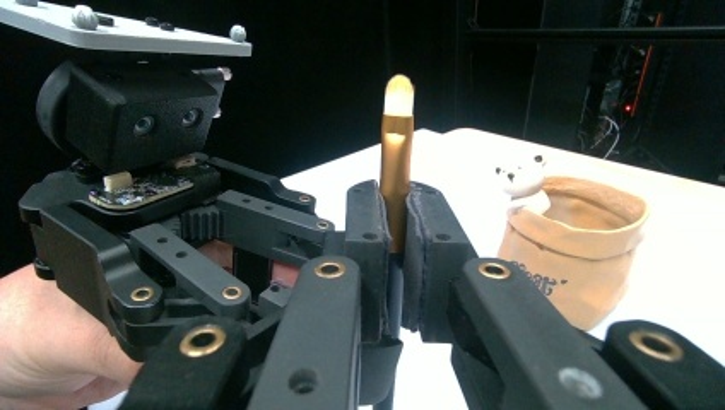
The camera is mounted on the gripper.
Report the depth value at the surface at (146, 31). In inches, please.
4.5 inches.

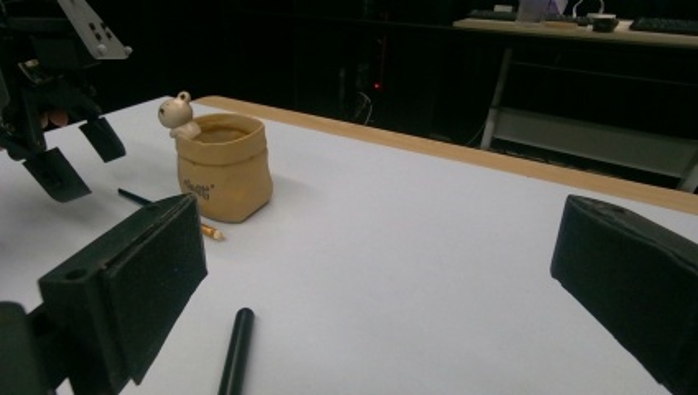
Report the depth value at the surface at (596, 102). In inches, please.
54.9 inches.

